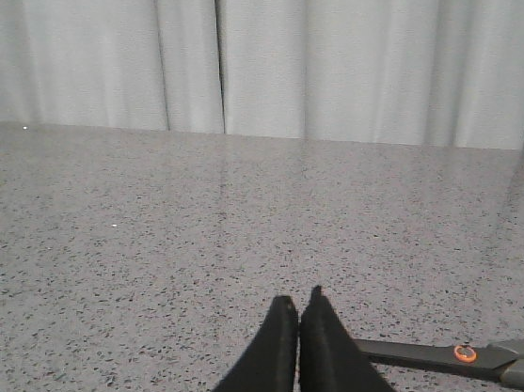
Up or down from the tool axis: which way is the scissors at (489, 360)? down
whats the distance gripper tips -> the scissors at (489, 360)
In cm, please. 15.3 centimeters
